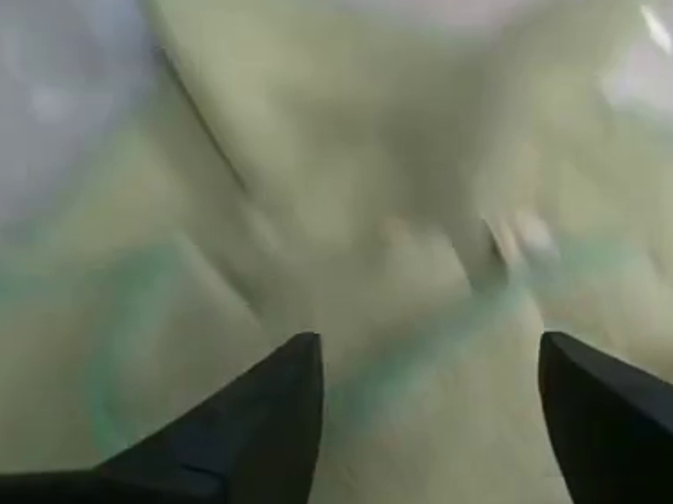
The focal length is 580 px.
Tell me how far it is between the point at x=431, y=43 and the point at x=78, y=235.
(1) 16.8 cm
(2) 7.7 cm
(1) 16.8 cm
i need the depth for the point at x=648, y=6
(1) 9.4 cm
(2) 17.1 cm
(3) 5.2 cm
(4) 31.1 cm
(4) 31.1 cm
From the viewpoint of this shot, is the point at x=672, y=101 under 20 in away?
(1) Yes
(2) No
(1) Yes
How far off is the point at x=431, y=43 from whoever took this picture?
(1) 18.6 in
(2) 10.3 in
(2) 10.3 in
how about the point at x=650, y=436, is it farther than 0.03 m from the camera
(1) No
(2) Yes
(2) Yes
